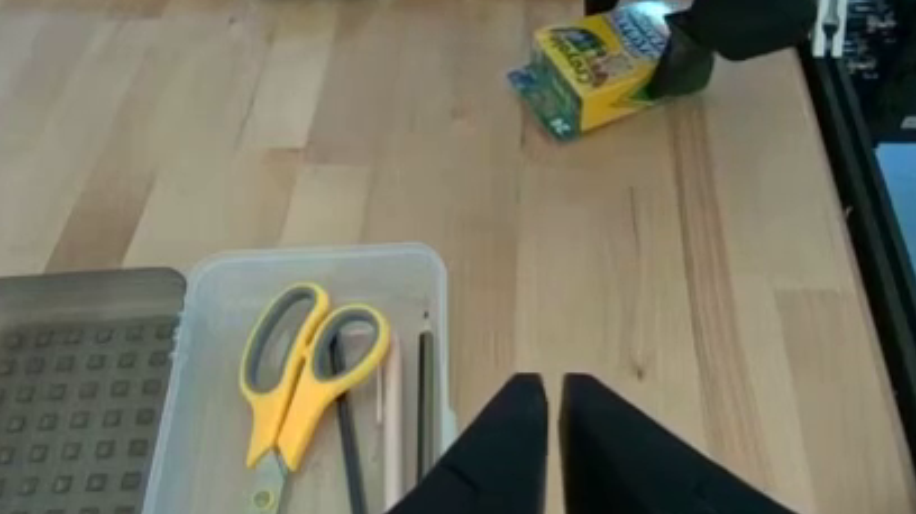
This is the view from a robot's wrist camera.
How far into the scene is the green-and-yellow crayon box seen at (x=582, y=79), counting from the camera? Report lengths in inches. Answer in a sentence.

The green-and-yellow crayon box seen at (x=582, y=79) lies at roughly 17.5 in from the camera.

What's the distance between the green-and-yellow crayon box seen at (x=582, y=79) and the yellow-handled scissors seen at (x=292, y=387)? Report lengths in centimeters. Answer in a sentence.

The straight-line distance between the green-and-yellow crayon box seen at (x=582, y=79) and the yellow-handled scissors seen at (x=292, y=387) is 25.0 cm.

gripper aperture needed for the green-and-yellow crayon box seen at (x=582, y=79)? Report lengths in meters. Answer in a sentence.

In reality, the green-and-yellow crayon box seen at (x=582, y=79) is 0.095 m wide.

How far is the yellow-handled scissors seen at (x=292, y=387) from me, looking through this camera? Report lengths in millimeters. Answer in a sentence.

The yellow-handled scissors seen at (x=292, y=387) is at a depth of 353 mm.

